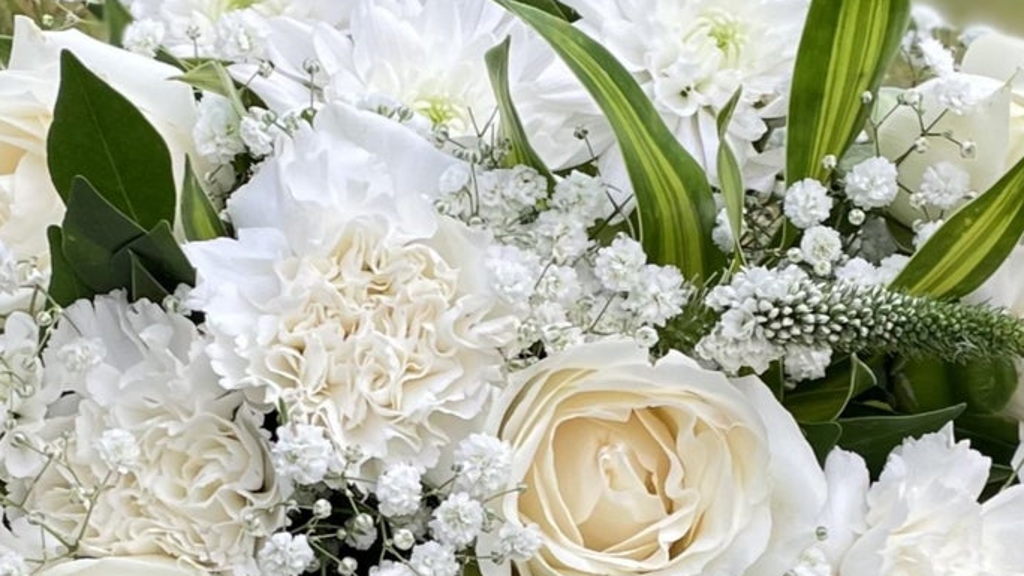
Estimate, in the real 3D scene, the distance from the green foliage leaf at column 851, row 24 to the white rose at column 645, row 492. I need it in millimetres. 91 mm
